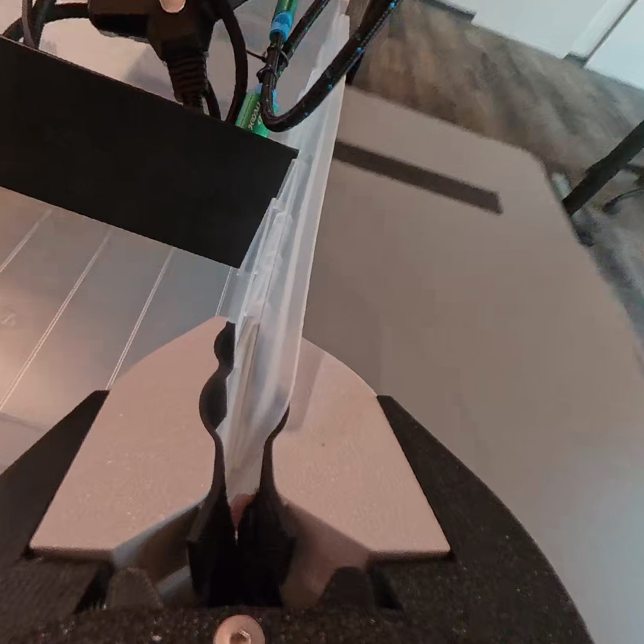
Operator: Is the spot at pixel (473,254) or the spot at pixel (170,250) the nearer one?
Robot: The spot at pixel (170,250).
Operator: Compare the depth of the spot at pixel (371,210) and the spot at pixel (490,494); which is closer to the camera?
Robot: The spot at pixel (490,494).
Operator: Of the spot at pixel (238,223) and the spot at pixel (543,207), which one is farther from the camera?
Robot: The spot at pixel (543,207).
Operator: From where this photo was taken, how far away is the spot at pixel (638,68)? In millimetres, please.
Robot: About 4495 millimeters.
